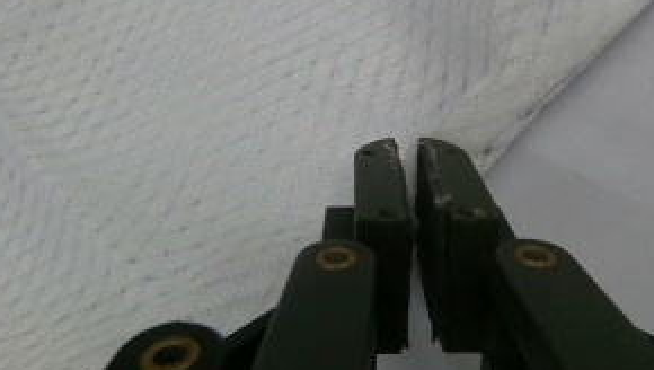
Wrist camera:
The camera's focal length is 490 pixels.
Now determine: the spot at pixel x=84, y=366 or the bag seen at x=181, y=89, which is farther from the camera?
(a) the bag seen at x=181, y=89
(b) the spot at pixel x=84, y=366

(a)

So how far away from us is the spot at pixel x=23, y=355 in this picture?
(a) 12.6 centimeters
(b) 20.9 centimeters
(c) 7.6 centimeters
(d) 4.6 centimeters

(a)

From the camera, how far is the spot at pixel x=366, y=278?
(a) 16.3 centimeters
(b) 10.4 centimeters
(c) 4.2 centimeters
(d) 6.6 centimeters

(d)

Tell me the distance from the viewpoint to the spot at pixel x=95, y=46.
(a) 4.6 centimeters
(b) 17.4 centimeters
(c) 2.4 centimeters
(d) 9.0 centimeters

(b)

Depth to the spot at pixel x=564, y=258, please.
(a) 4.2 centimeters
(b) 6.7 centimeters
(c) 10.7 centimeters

(b)

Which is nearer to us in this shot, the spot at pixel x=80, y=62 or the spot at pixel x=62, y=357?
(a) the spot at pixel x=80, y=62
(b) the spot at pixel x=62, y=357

(b)

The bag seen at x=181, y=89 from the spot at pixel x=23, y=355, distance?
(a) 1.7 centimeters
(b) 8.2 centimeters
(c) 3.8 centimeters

(b)

